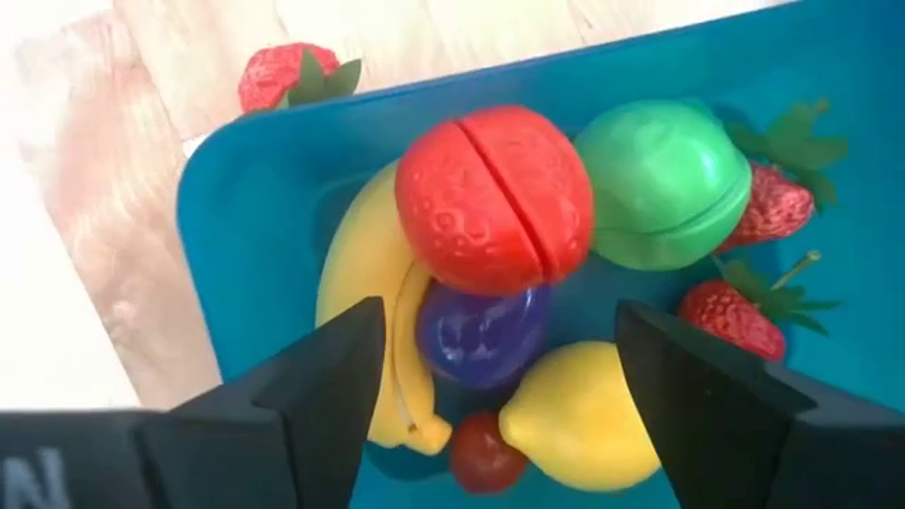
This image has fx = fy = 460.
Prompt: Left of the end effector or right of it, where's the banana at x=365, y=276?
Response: left

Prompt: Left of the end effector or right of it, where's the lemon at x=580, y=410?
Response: right

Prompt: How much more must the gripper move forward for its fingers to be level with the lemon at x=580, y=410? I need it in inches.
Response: around 0.2 in

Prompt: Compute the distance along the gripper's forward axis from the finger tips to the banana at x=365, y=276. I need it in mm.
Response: around 18 mm

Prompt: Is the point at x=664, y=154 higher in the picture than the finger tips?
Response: yes

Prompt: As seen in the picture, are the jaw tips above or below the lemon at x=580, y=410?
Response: above

